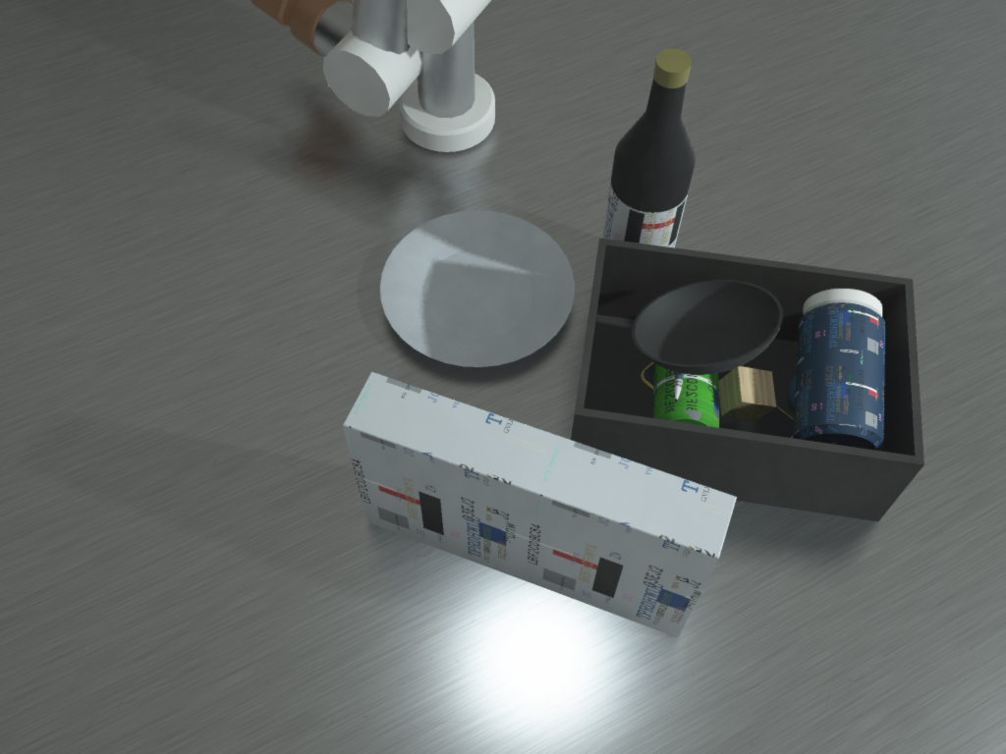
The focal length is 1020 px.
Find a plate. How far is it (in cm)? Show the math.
Position in the image: (476, 289)
Endpoints: (380, 288), (574, 288)
Size in pixels = 574 − 380 = 194 px
Real size ≈ 20.6 cm
Distance = focal length × real size ÷ size in pixels = 1020 × 20.6 ÷ 194 = 108.3 cm
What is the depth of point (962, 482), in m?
0.993
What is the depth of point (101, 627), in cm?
90.8
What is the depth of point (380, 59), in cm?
108.6
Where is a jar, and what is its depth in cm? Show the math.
Position in the image: (841, 370)
Endpoints: (837, 444), (846, 289)
Size in pixels = √((846 − 837)² + (444 − 289)²) = 155 px
Real size ≈ 14.7 cm
Distance = focal length × real size ÷ size in pixels = 1020 × 14.7 ÷ 155 = 96.7 cm
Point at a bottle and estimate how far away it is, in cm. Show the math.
Position in the image: (653, 163)
Endpoints: (620, 140), (693, 151)
Size in pixels = √((693 − 620)² + (151 − 140)²) = 74 px
Real size ≈ 6.8 cm
Distance = focal length × real size ÷ size in pixels = 1020 × 6.8 ÷ 74 = 93.7 cm
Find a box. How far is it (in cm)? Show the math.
Position in the image: (535, 504)
Endpoints: (347, 442), (713, 569)
Size in pixels = √((713 − 347)² + (569 − 442)²) = 387 px
Real size ≈ 30.3 cm
Distance = focal length × real size ÷ size in pixels = 1020 × 30.3 ÷ 387 = 79.9 cm
